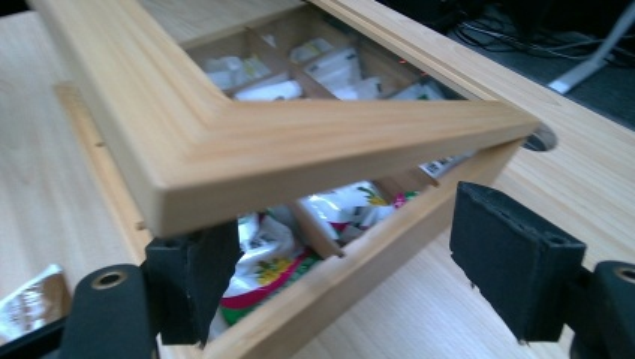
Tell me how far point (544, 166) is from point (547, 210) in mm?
50

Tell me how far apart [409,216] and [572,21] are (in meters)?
2.165

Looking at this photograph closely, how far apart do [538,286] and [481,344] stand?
16.4cm

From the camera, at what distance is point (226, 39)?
0.272 meters

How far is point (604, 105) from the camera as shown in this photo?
140.4 cm

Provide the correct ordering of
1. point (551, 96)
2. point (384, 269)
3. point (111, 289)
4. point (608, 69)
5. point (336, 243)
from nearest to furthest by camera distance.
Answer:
1. point (111, 289)
2. point (336, 243)
3. point (384, 269)
4. point (551, 96)
5. point (608, 69)

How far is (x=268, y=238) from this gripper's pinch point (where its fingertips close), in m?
0.067

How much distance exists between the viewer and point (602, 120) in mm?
333

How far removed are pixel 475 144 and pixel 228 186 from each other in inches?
5.31

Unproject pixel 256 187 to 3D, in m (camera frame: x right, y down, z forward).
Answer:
(-0.015, 0.002, 0.080)

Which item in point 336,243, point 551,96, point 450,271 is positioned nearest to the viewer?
point 336,243

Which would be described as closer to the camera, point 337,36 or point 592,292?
point 592,292

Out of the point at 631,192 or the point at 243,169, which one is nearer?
the point at 243,169

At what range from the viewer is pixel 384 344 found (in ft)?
0.648

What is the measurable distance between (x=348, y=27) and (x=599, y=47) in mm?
1968

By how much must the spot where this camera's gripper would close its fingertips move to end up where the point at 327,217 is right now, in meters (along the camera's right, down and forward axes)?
(-0.003, 0.014, 0.064)

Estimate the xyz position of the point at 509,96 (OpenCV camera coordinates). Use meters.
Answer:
(0.211, -0.091, 0.354)

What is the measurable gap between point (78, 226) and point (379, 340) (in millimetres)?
229

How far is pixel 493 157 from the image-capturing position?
197mm

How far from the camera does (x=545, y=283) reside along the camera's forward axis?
0.066 m

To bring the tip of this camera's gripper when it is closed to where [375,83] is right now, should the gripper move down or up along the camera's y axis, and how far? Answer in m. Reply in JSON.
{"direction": "up", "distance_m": 0.089}

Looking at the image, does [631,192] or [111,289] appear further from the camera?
[631,192]

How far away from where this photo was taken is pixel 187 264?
6.4 centimetres

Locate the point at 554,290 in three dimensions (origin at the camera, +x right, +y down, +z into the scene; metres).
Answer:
(0.049, 0.023, 0.067)

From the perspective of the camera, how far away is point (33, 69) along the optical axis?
1.176 ft

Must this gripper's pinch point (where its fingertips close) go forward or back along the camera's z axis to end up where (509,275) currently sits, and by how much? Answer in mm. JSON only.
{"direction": "back", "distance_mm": 39}

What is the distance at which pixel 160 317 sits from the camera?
0.067 meters
